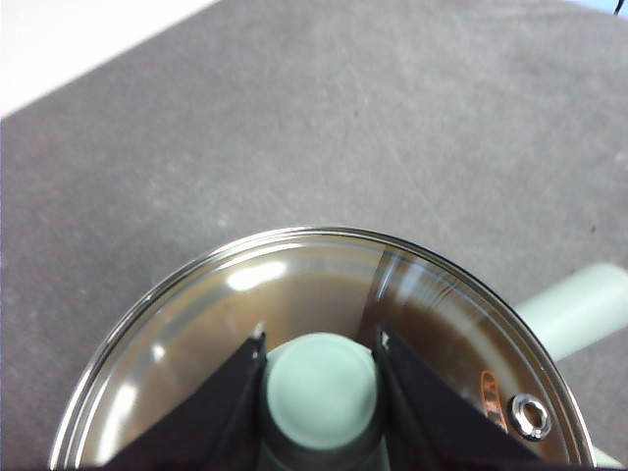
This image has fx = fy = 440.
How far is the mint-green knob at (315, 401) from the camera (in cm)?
9.7
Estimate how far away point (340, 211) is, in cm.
38.5
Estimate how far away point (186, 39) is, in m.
0.551
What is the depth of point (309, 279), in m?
0.174
